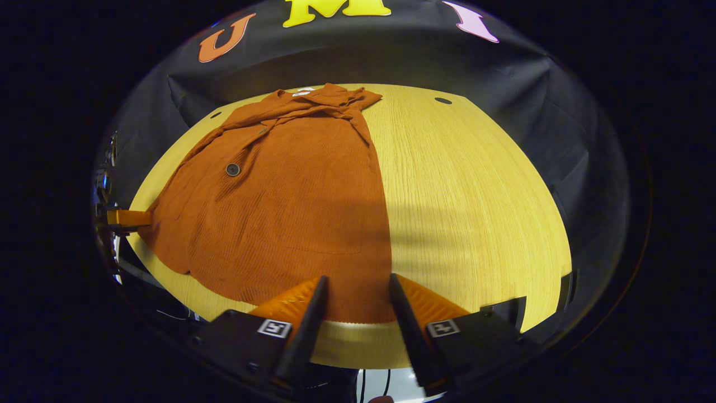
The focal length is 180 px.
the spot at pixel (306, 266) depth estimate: 0.149 metres
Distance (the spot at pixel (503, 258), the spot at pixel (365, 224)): 0.164 metres
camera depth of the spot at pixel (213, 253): 0.142 metres
